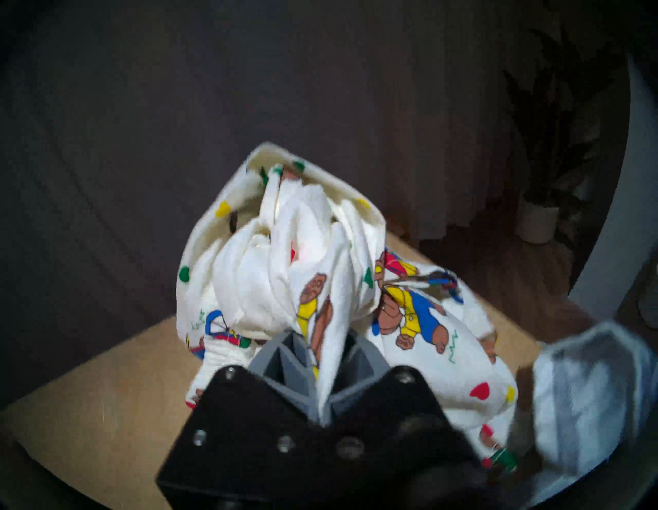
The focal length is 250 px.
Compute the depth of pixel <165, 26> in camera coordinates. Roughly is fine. roughly 45 centimetres
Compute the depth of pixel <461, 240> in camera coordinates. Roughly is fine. roughly 131 centimetres
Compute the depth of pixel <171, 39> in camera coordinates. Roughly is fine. roughly 48 centimetres
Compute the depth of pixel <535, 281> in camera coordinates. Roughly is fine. roughly 101 centimetres
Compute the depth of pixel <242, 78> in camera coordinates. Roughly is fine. roughly 61 centimetres
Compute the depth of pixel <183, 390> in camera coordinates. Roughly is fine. roughly 20 centimetres
